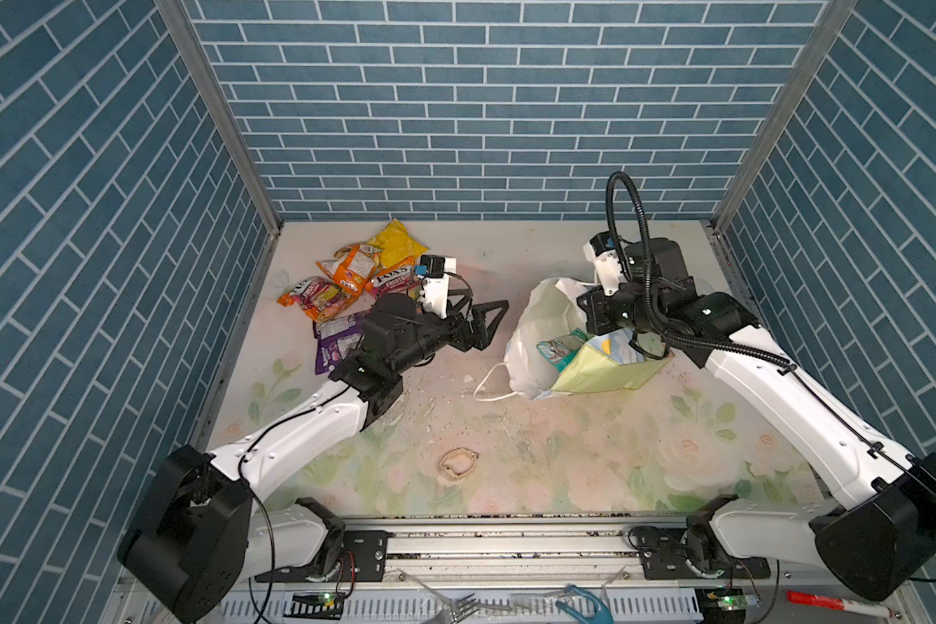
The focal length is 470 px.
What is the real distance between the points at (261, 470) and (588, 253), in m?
0.514
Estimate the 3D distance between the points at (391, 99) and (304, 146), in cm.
25.3
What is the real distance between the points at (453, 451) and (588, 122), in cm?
75.1
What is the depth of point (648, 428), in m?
0.894
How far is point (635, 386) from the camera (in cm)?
92.8
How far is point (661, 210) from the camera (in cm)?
125.8
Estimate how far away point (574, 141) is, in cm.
109.7
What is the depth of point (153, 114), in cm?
82.3
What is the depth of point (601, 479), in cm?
83.5
